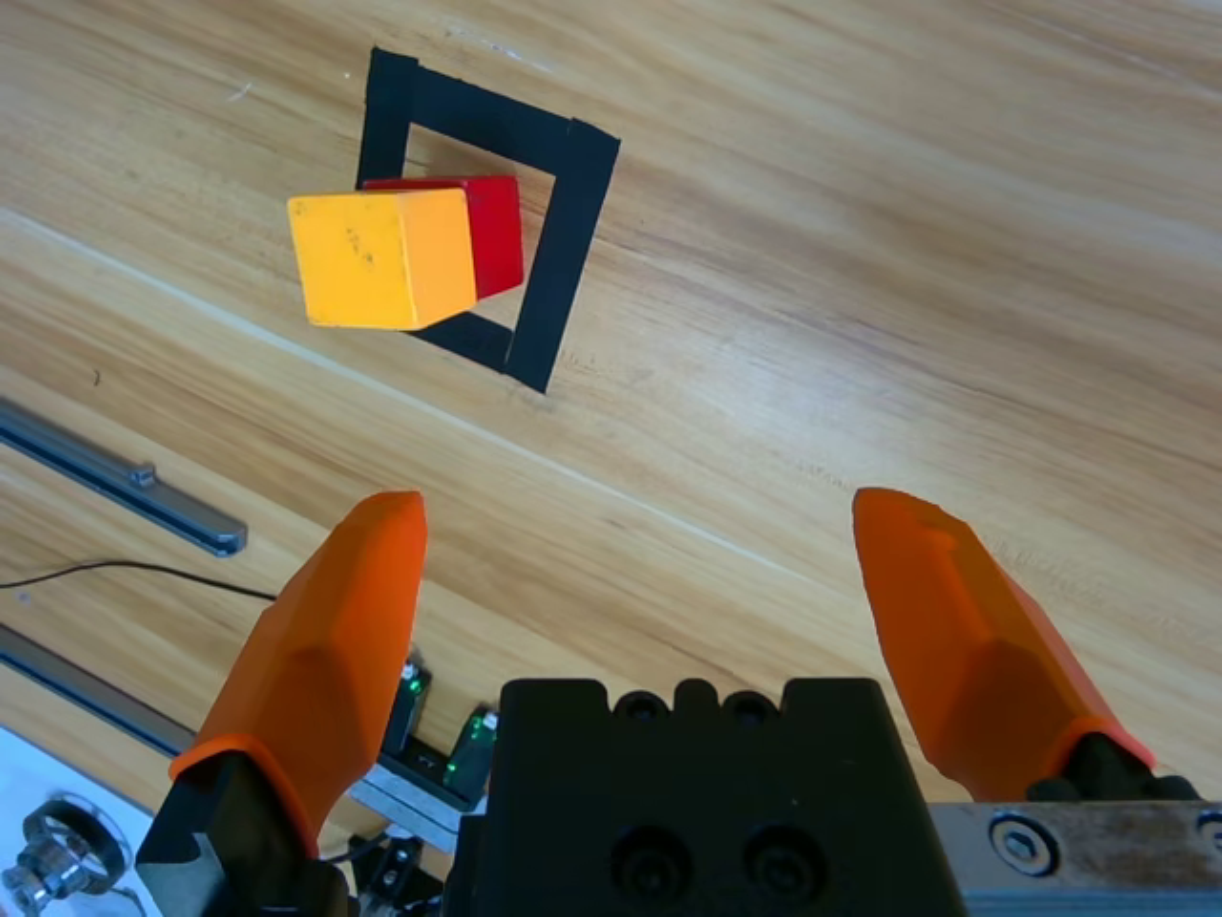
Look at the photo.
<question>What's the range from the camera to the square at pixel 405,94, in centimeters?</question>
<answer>28 cm</answer>
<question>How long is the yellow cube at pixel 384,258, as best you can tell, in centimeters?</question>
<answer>5 cm</answer>
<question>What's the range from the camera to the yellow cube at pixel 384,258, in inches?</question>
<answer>9 in</answer>
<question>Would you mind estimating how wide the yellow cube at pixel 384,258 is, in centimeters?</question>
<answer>4 cm</answer>
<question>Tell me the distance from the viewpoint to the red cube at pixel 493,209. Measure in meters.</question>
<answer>0.26 m</answer>
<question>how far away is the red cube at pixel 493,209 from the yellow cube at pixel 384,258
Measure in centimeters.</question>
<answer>6 cm</answer>
